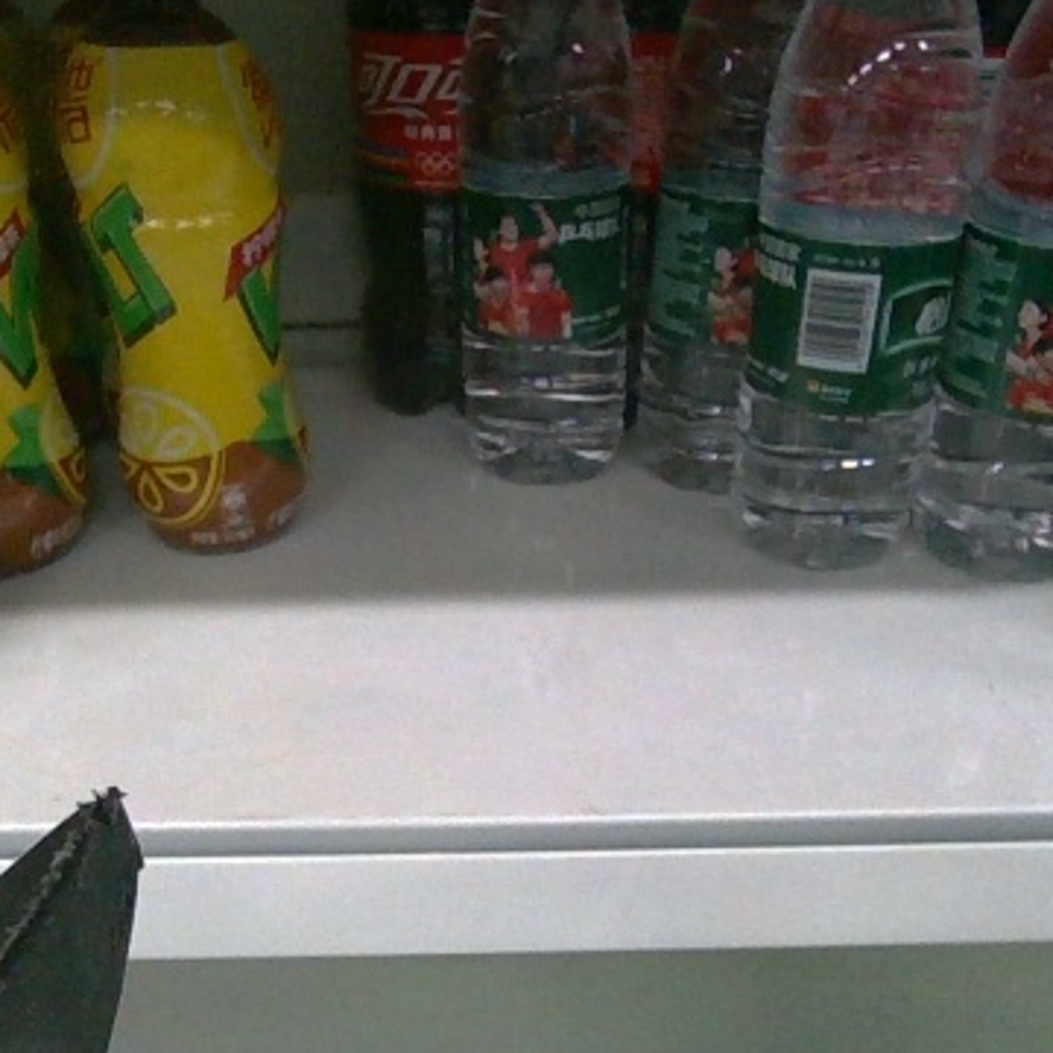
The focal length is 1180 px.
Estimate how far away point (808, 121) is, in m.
0.34
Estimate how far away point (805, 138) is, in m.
0.35
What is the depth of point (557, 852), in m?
0.30
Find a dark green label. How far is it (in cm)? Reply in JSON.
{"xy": [852, 314], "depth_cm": 35.9}
